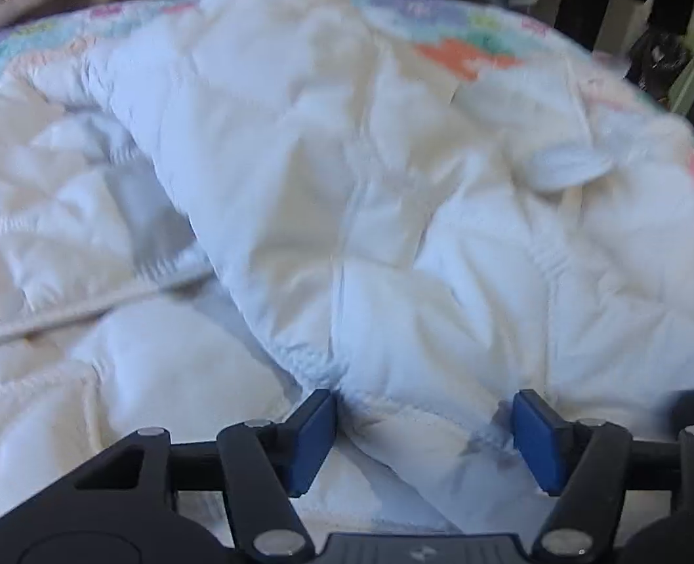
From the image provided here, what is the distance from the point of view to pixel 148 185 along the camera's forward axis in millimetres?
216

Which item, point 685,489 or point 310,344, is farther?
point 310,344

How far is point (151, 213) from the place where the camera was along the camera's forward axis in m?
0.206

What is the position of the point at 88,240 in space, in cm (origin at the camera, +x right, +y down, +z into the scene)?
(-11.1, -1.8, 19.0)

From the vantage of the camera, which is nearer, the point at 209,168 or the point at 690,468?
the point at 690,468

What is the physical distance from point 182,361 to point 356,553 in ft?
0.397

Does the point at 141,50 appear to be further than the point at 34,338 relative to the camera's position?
Yes

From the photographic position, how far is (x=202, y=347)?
17.0cm

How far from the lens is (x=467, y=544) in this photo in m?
0.060

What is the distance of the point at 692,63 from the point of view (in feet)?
4.865

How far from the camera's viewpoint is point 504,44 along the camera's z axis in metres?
0.538

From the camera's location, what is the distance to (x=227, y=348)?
171mm

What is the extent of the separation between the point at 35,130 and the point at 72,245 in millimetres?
110

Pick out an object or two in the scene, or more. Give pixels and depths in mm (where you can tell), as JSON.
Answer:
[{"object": "flower-patterned bed cover", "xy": [458, 50], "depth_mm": 487}, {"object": "white quilted puffer jacket", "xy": [295, 157]}]

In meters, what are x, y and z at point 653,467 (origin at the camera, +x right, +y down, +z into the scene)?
(0.059, 0.036, 0.078)

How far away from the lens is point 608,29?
1.173 meters

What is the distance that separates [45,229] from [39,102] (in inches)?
4.95

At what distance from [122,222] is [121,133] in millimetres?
71
